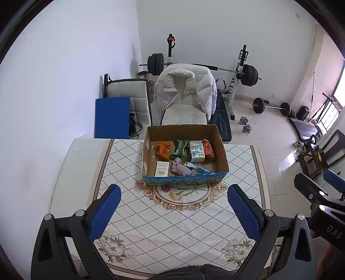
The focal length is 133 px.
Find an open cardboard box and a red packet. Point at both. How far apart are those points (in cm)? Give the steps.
Open cardboard box: pixel (222, 148), depth ≈ 55.8 cm
Red packet: pixel (208, 149), depth ≈ 60.8 cm
Offset across the image ≈ 5.0 cm
Depth offset = 60.8 − 55.8 = 5.0 cm
Straight-line distance = √(offset across the image² + depth offset²) = √(5.0² + 5.0²) = 7.1 cm
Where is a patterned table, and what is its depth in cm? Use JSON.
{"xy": [173, 226], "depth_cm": 47.1}
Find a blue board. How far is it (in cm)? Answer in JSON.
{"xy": [112, 117], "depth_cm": 98.2}
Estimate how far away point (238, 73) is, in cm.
151.6
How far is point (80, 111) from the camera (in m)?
0.764
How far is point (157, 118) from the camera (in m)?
1.796
